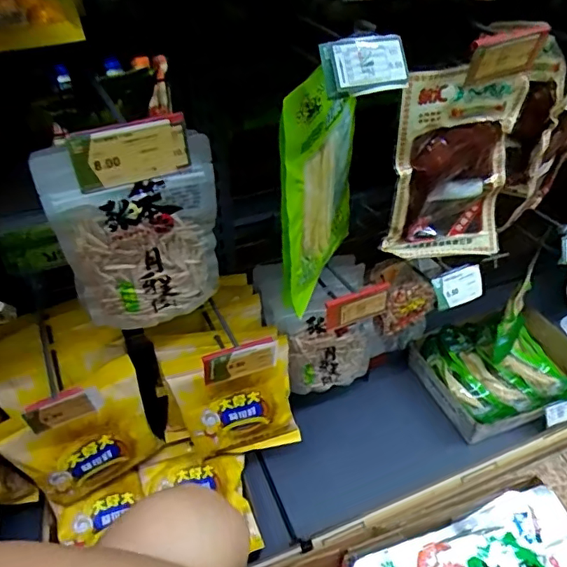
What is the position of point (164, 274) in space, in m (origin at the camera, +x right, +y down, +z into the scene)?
(-0.115, -0.009, 0.500)

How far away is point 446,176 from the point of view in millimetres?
568

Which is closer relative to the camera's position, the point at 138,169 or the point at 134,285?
the point at 138,169

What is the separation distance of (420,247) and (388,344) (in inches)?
8.51

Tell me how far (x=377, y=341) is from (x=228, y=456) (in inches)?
10.27

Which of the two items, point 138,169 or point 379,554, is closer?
point 138,169

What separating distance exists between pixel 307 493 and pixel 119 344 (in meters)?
0.500

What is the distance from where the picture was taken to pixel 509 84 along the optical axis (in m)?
0.517

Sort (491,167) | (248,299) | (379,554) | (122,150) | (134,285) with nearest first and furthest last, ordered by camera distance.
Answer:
(122,150) < (379,554) < (134,285) < (491,167) < (248,299)

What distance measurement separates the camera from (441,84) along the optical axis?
0.503 m

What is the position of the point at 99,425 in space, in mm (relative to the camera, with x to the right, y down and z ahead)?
(-206, 160, 580)

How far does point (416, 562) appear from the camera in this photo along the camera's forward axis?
1.446ft

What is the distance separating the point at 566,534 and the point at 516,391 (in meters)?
0.422

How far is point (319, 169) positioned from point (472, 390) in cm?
50.5

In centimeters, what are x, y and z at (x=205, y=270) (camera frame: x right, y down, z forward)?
(-8.0, -1.3, 53.0)

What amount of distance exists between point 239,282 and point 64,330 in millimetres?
219

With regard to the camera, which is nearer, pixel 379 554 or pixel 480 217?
pixel 379 554

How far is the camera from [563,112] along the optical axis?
545mm

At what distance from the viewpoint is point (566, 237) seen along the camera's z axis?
0.679 metres

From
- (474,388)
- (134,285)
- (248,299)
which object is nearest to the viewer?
(134,285)

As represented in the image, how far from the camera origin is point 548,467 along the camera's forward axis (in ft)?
2.989

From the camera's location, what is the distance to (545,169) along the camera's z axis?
62.5 centimetres

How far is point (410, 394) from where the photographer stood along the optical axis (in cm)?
91.9
